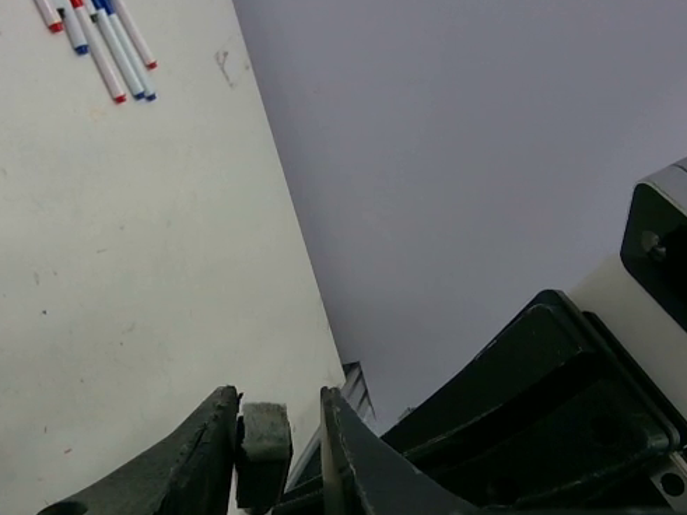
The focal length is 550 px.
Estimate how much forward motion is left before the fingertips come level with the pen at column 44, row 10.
319 millimeters.

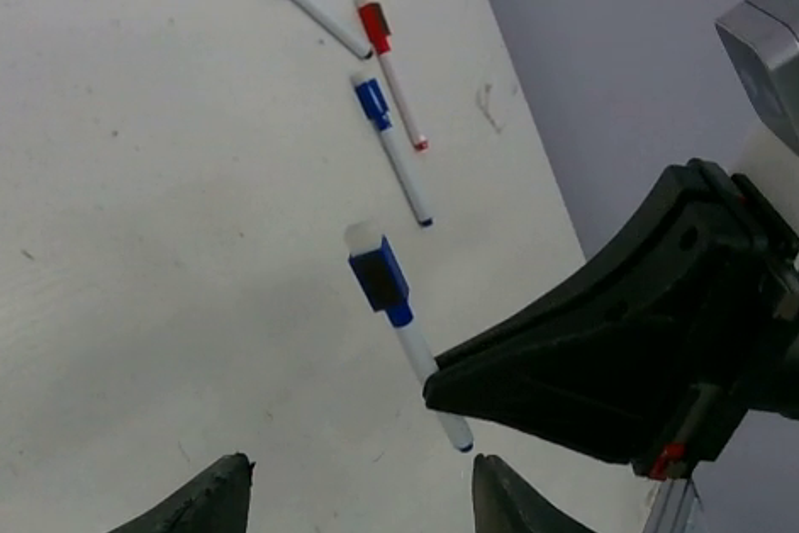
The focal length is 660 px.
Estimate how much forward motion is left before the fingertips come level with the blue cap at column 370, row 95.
334 millimeters.

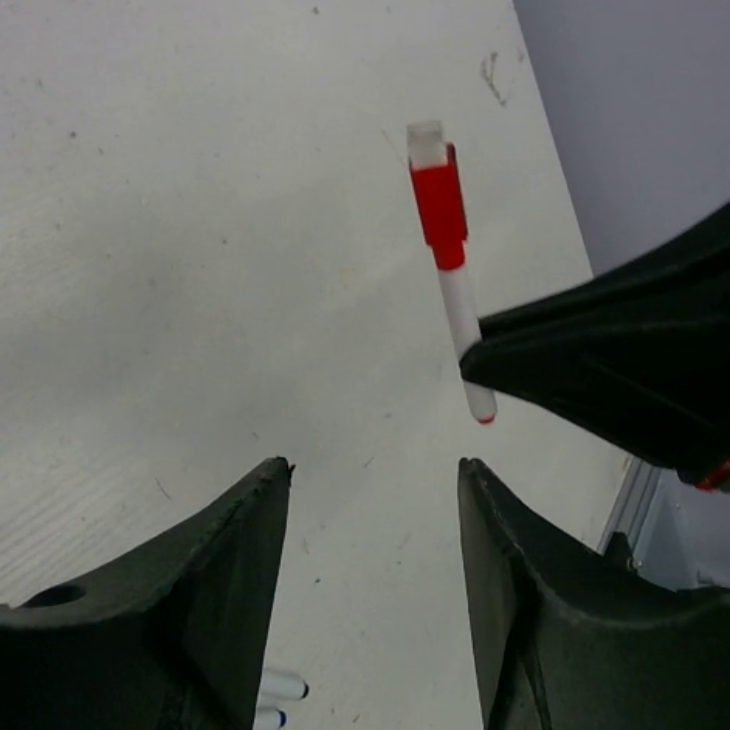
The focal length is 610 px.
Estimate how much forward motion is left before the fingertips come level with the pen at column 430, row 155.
60 millimeters.

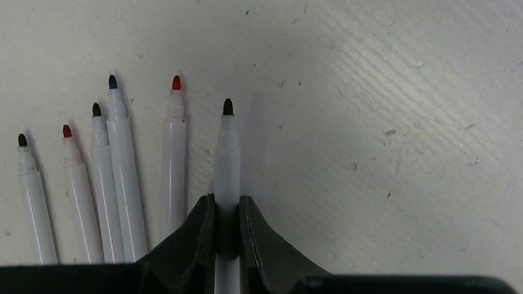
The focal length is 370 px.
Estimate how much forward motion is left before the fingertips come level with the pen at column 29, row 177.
10 millimeters.

